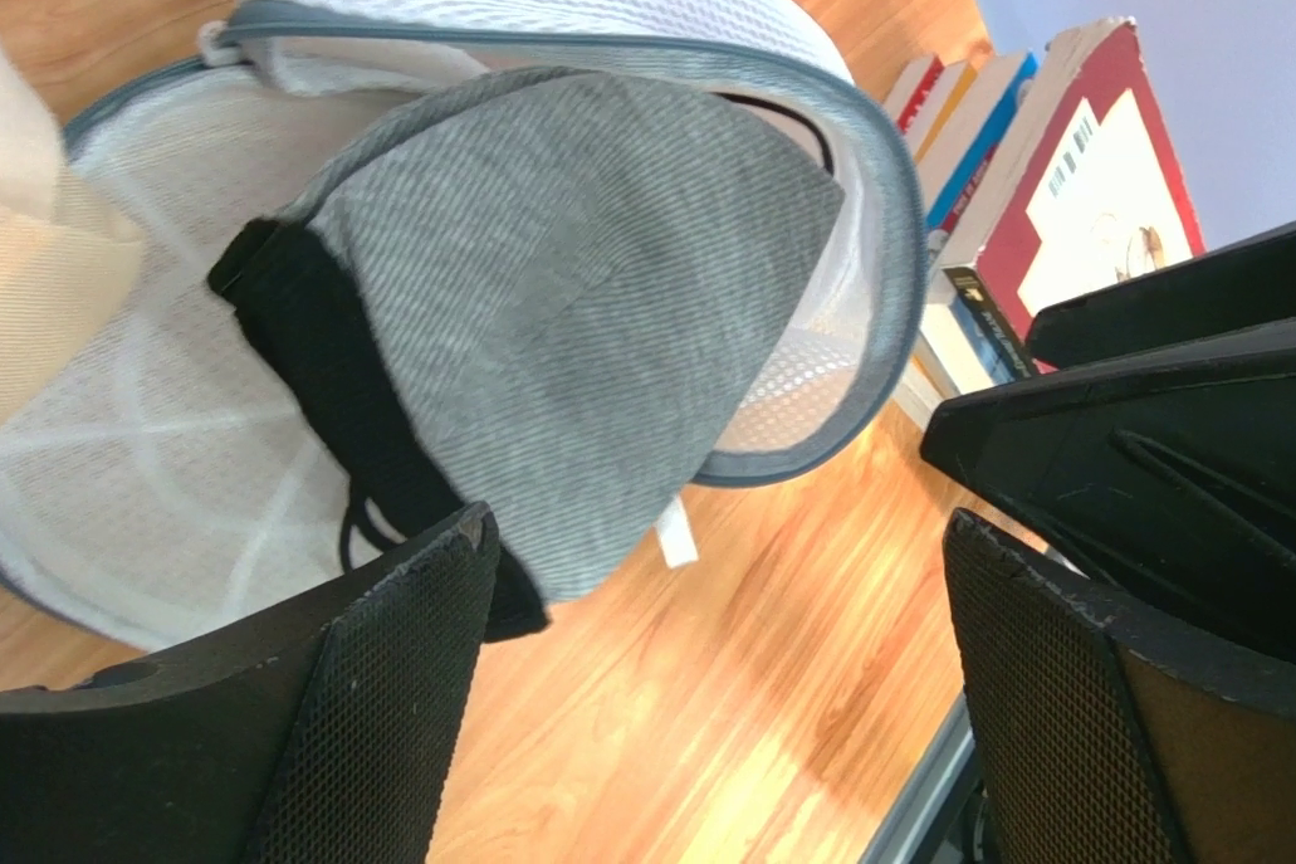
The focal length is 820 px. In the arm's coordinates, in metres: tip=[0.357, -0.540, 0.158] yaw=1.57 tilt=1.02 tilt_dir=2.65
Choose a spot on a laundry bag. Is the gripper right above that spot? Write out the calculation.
Laundry bag: at (155, 503)
Where the gripper would land: (544, 485)
Gap right in the image: about -0.081 m
Gap up in the image: about -0.005 m
Image right, in the arm's axes = (cos(yaw), sin(yaw)) = (cos(1.57), sin(1.57)) = (0.001, 1.000)
Image up, in the arm's axes = (-sin(yaw), cos(yaw)) = (-1.000, 0.001)
Move = gap right * image right + gap up * image up = -0.081 * (0.001, 1.000) + (-0.005) * (-1.000, 0.001) = (0.005, -0.081) m
Goal = tip + move = (0.357, -0.540) + (0.005, -0.081) = (0.362, -0.621) m
Length of the move = sqrt(0.005^2 + (-0.081)^2) = 0.081 m
Lined up (within 0.02 m)? 0.081 >= 0.02, so no
